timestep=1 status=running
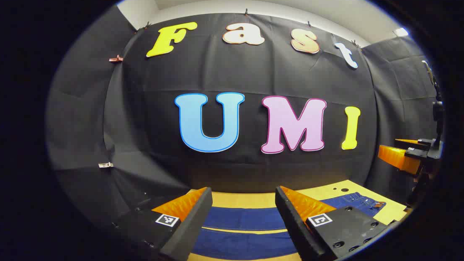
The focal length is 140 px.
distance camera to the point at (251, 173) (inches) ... 27.1
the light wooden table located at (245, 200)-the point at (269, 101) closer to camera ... point at (269, 101)
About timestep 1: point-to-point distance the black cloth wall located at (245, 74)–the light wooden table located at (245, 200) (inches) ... 30.4
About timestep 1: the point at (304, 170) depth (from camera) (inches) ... 26.3
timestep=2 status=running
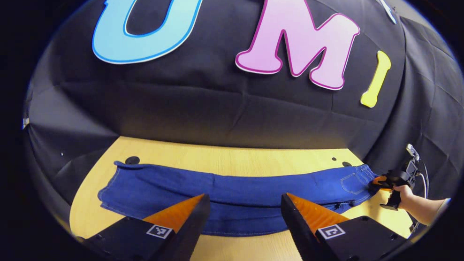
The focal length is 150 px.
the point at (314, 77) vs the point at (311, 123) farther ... point at (311, 123)
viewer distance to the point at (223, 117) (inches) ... 17.7
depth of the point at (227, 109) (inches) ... 17.0
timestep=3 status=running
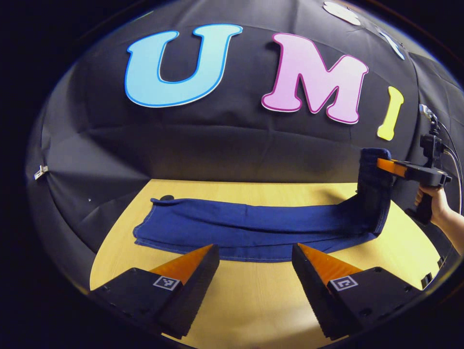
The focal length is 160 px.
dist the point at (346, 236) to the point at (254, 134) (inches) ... 18.6
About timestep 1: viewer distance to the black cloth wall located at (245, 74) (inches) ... 22.9
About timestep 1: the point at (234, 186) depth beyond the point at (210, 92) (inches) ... 4.5
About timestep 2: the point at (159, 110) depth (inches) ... 16.3
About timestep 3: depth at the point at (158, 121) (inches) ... 16.6
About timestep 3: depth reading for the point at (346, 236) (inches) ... 13.6
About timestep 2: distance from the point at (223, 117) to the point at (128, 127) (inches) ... 14.3
